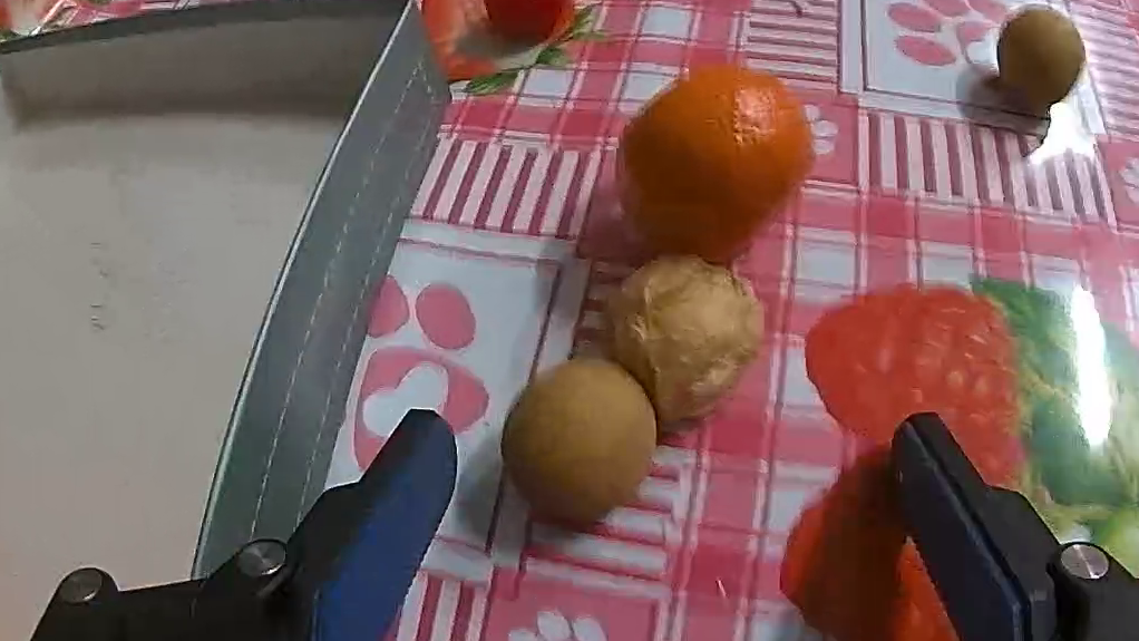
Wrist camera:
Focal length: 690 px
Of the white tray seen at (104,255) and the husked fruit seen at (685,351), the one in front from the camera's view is the husked fruit.
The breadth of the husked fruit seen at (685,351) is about 26 millimeters.
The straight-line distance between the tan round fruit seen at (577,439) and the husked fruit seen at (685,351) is 22 millimeters.
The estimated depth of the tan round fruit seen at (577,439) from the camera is 101 millimeters.
